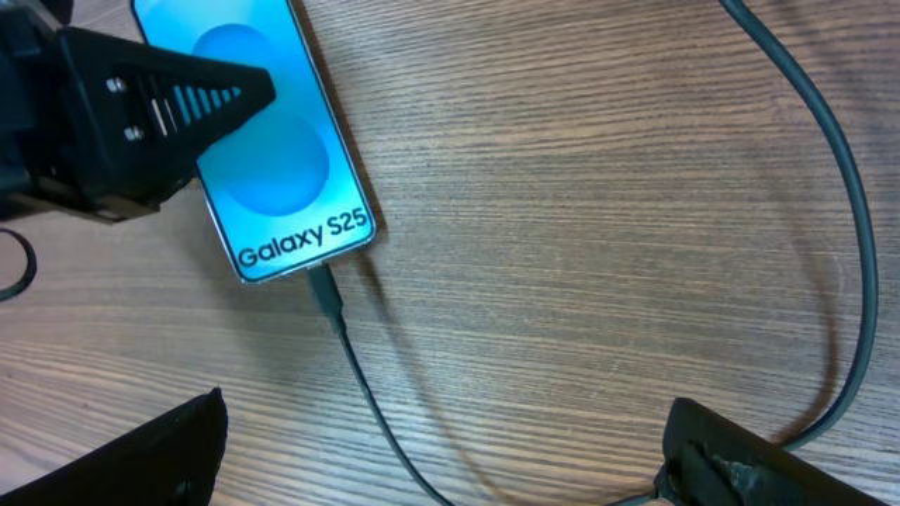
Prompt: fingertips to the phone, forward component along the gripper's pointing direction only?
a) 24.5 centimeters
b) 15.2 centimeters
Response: b

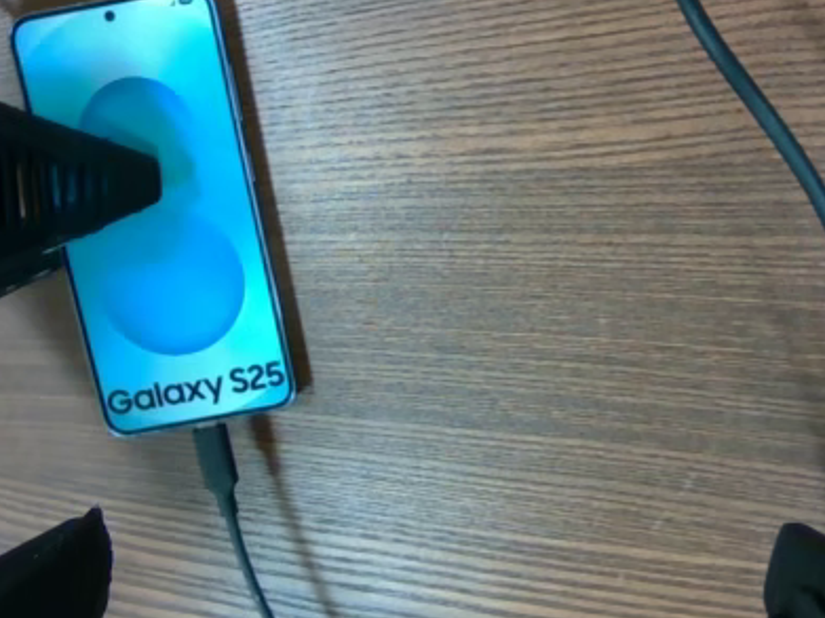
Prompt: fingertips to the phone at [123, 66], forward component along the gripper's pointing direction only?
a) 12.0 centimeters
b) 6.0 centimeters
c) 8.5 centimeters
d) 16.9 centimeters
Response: d

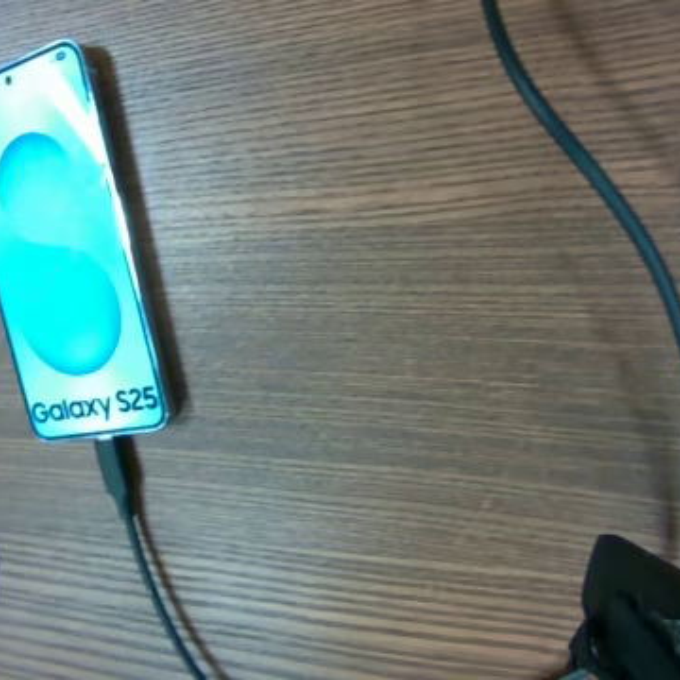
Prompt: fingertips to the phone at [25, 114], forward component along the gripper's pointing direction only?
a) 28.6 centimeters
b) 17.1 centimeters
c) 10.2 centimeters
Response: b

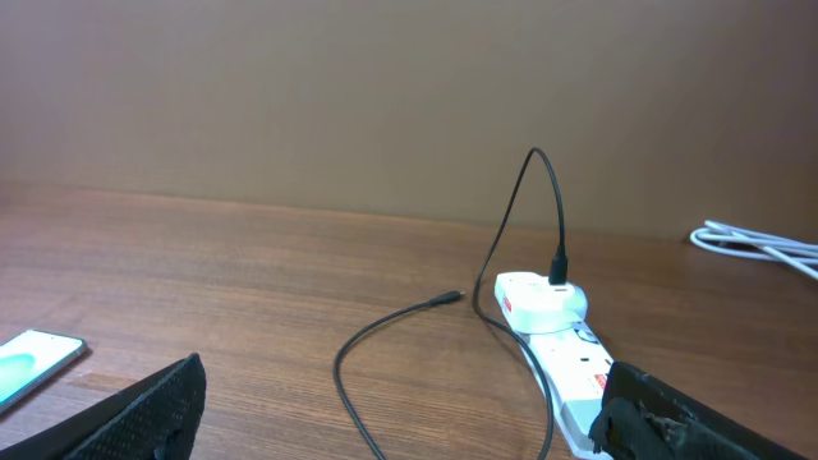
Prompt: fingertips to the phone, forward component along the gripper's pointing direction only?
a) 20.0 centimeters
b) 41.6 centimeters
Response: a

